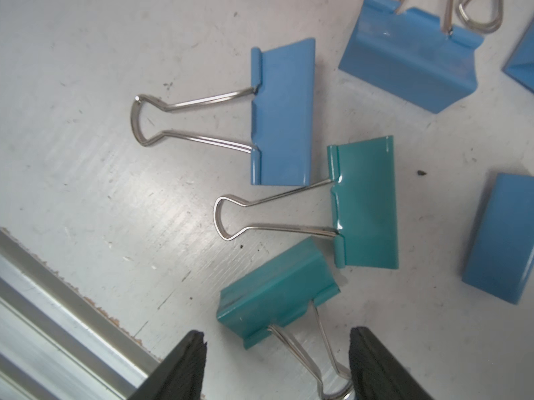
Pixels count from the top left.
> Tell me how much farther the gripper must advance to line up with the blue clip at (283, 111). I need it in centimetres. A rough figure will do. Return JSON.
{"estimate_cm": 3}
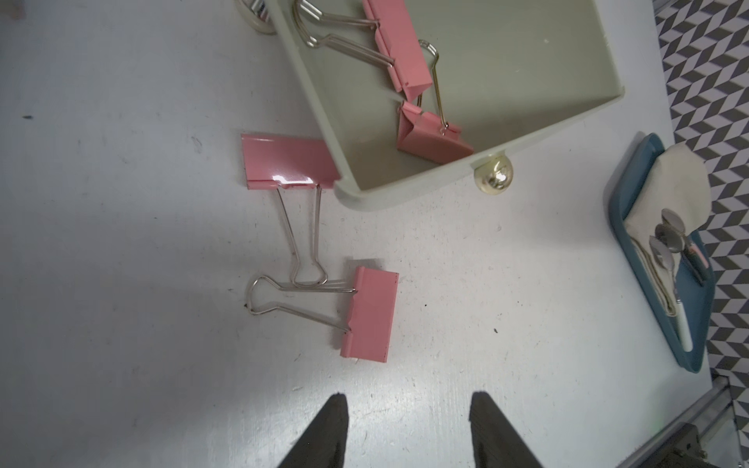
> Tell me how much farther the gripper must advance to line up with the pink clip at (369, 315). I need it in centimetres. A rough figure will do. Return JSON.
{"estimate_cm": 7}
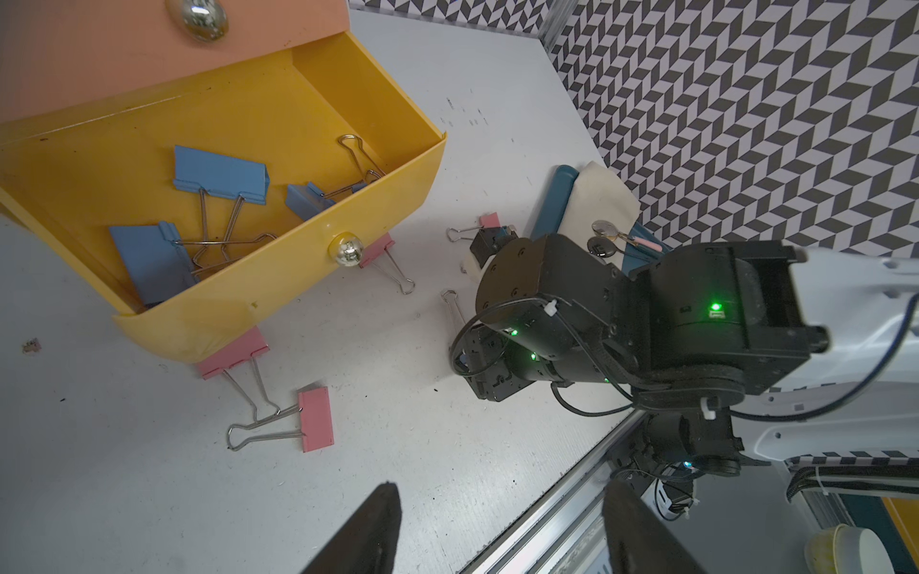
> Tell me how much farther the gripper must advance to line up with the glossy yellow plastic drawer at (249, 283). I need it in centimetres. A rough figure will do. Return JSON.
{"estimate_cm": 10}
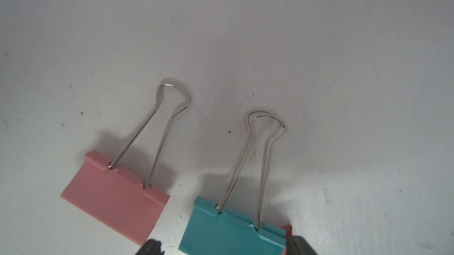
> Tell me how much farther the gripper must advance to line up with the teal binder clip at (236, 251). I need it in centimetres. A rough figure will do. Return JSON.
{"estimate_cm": 1}
